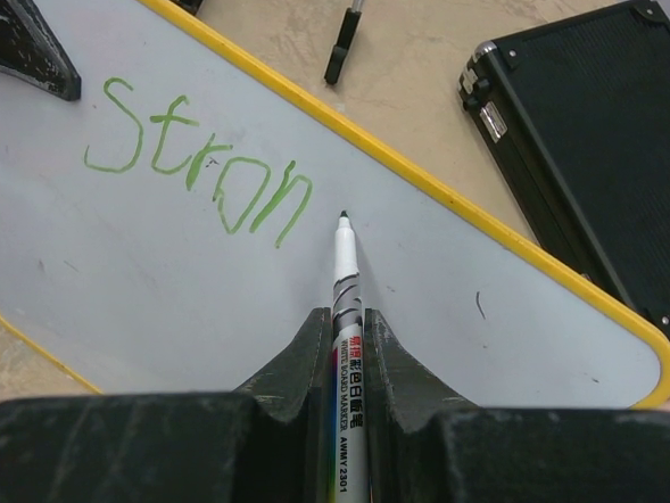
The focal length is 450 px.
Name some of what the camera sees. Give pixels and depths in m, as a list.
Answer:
- white marker [345,281]: 0.154 m

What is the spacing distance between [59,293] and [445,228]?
25.1cm

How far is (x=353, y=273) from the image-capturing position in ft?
0.513

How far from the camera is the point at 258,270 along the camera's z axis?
21.8cm

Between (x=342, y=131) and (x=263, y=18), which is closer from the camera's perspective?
(x=342, y=131)

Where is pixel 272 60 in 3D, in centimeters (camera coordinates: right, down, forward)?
(-5.9, -18.1, 43.2)

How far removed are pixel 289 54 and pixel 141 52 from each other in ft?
0.879

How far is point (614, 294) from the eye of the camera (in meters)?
0.339

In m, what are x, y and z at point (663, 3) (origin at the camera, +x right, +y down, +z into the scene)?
(0.356, -0.268, 0.473)

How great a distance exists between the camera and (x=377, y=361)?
0.104m

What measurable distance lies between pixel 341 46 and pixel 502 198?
208 mm

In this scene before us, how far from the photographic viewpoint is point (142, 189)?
225 mm

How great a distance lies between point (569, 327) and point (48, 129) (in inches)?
10.28

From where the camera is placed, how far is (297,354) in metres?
0.106

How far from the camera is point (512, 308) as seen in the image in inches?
6.98

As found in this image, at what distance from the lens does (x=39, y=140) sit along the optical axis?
0.237m

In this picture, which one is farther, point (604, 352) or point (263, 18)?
point (263, 18)
